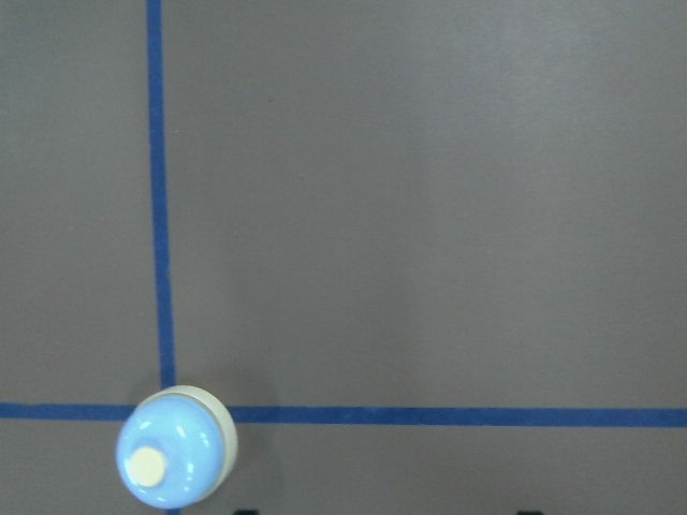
Is the surface at (350, 413) less than 400 mm from the camera?
Yes

Depth estimate for the surface at (595, 55), please. (Unit: mm)
274 mm

Can you tell how far the surface at (659, 424) is from the camera in mm?
263 mm

Quick one: the surface at (556, 323) or the surface at (83, 85), which is farther out from the camera?
The surface at (83, 85)

Depth of the surface at (589, 377) from the viewer in mm?
269 mm

the depth at the surface at (513, 443) in mm?
273 mm

